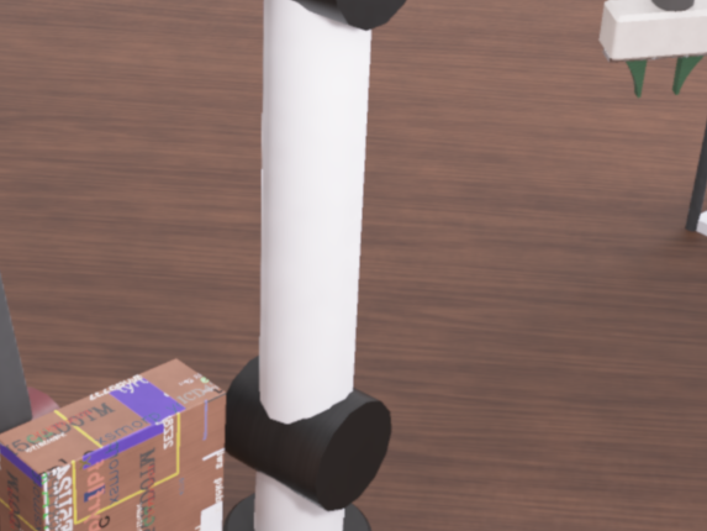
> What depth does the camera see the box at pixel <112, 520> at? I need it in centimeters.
Close to 110 centimeters.
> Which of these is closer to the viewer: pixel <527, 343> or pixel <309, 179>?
Going with pixel <309, 179>.
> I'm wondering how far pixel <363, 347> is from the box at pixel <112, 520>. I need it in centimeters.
The distance is about 56 centimeters.
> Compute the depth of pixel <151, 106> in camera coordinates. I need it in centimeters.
Around 213 centimeters.
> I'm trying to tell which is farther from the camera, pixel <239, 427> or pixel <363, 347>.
Pixel <363, 347> is further away.
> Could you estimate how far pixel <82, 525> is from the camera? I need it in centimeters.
Close to 107 centimeters.
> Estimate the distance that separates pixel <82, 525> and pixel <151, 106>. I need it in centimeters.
Around 114 centimeters.
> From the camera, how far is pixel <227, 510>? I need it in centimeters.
Its depth is about 136 centimeters.
